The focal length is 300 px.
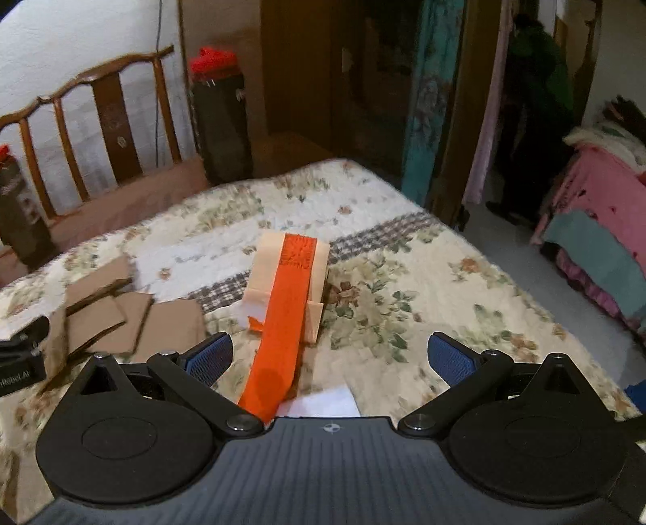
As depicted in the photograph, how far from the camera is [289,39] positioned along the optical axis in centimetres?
42.8

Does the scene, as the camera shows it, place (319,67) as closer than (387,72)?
Yes

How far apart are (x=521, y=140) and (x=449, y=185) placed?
81.0cm

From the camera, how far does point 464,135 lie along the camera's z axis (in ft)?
3.067

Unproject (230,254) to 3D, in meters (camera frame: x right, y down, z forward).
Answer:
(-0.090, -0.006, 0.257)

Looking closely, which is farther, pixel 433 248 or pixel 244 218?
pixel 244 218

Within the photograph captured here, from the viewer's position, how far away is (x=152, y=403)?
0.055 m

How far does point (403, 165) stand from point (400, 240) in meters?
0.723

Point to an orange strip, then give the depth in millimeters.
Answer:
(283, 327), 181 millimeters

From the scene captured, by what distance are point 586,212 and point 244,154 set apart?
4.585ft

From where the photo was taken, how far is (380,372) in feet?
0.590

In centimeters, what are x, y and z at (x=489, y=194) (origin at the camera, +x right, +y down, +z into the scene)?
(101.6, -43.4, 174.2)

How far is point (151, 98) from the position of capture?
89.4 cm

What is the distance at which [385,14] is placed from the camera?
0.514 meters

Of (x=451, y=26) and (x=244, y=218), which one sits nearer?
(x=244, y=218)

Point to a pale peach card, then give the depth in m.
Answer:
[265, 271], 0.204 m

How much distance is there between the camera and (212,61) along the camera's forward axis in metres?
0.256

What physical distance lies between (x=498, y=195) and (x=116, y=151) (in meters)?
2.019

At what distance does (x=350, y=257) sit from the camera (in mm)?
256
